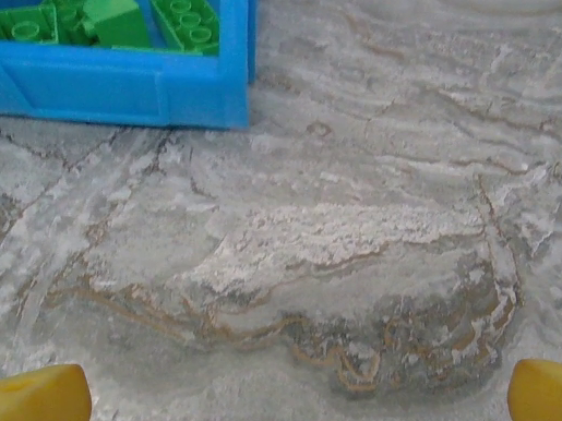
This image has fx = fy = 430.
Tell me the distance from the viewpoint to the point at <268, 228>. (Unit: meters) Relative to the camera, the point at <268, 228> sits at a depth of 0.217 meters.
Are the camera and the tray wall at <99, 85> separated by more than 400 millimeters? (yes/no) No.
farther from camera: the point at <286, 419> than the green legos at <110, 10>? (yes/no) No.
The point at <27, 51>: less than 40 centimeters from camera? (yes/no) Yes.
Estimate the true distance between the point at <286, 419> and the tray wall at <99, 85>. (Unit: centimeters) A string stretched from the point at <286, 419> to the tray wall at <99, 85> would measure 17.2 centimeters.
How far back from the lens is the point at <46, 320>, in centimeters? From the viewpoint of this photo, the point at <46, 320> is 18.7 centimeters away.
